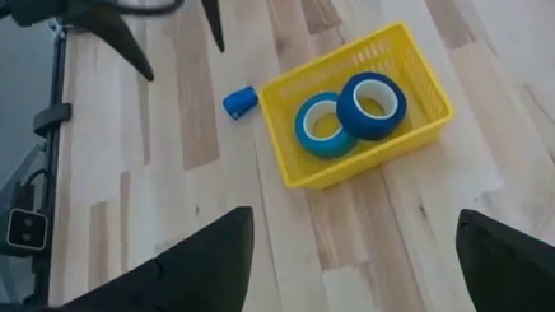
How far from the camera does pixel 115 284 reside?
68 millimetres

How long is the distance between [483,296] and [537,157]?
0.999 feet

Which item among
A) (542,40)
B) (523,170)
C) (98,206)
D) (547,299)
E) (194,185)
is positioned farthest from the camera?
(98,206)

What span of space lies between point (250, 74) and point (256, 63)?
16 mm

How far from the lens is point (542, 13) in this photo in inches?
14.79

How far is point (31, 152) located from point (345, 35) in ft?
6.008

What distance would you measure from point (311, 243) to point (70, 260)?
29.0 centimetres

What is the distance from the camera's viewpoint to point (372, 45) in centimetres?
38.3

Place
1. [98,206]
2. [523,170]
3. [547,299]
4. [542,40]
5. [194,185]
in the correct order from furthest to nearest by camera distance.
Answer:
[98,206], [194,185], [542,40], [523,170], [547,299]

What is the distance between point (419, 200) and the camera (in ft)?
1.184

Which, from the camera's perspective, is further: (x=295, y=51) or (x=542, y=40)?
(x=295, y=51)

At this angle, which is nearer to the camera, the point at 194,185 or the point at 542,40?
the point at 542,40

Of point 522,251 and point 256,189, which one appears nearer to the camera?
point 522,251

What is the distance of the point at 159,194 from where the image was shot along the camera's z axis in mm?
480

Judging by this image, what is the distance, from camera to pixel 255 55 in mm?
499

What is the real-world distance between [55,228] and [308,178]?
1.135ft

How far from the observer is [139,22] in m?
0.608

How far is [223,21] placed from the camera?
21.33 inches

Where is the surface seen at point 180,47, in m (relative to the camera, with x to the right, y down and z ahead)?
(-0.126, -0.142, 0.554)

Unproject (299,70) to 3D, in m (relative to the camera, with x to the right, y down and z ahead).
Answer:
(0.022, -0.081, 0.393)

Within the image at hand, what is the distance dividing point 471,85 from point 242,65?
0.261 metres

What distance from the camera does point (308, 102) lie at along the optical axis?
0.412 m

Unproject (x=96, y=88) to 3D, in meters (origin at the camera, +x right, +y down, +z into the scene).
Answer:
(-0.246, -0.092, 0.590)
